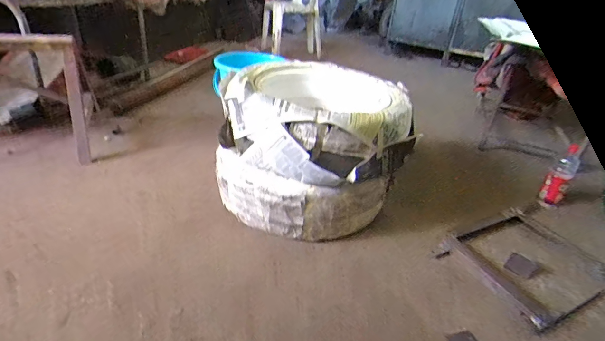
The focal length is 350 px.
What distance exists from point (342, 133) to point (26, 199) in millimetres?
1096

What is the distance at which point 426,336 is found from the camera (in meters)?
0.84

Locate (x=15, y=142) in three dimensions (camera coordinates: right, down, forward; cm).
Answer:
(-117.6, -11.3, 149.7)

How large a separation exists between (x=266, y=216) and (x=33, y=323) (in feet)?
1.91

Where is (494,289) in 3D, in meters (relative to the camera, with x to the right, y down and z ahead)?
(0.546, 0.339, 0.981)

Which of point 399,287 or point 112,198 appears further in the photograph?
point 112,198

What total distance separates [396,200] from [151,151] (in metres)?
1.02

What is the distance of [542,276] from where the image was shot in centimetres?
106.0

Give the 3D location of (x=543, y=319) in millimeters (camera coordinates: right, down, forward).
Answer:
(632, 390, 898)

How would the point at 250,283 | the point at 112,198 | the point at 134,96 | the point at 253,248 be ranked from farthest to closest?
the point at 134,96 → the point at 112,198 → the point at 253,248 → the point at 250,283

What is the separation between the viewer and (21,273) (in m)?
0.94

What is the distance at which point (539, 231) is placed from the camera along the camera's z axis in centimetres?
125.1

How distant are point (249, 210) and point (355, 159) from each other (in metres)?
0.37

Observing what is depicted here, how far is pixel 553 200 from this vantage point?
1.43 m

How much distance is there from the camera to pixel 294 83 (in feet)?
4.31

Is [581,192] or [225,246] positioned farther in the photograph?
[581,192]

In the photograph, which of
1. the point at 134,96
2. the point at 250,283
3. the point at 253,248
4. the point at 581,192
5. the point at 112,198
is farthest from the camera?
the point at 134,96

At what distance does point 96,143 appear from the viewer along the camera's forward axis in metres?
1.50

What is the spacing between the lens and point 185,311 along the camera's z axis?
2.791 ft

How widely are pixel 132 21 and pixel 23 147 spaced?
106.2cm

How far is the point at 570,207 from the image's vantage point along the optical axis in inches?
55.22

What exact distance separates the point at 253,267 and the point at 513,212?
3.089 feet

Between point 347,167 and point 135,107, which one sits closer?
point 347,167
